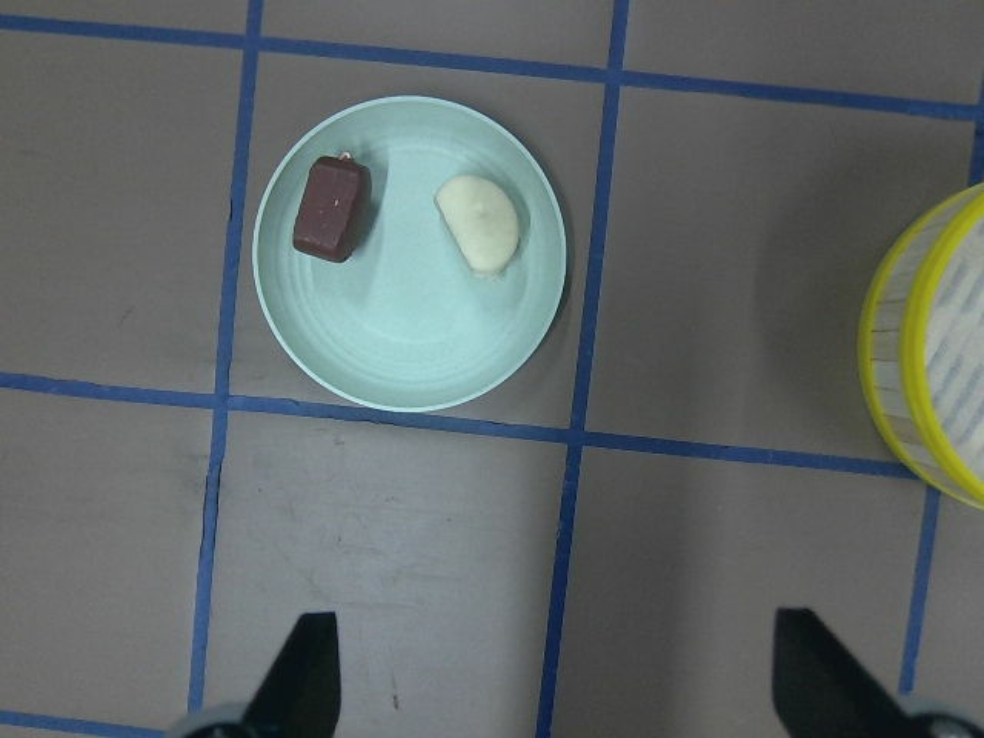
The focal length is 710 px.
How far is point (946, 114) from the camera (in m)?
0.47
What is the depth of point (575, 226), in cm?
47.4
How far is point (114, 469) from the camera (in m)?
0.49
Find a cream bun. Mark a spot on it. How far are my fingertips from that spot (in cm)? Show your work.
Where the fingertips would meet: at (551, 626), depth ≈ 16.0 cm
Cream bun: at (482, 225), depth ≈ 43.5 cm
Forward = object depth - fingertip depth = 43.5 - 16.0 = 27.5 cm
Right of the fingertips ≈ -2.2 cm
Down from the fingertips ≈ -14.6 cm
Total distance = sqrt(forward^2 + right^2 + down^2) = sqrt(27.5^2 + (-2.2)^2 + (-14.6)^2) = 31.2 cm
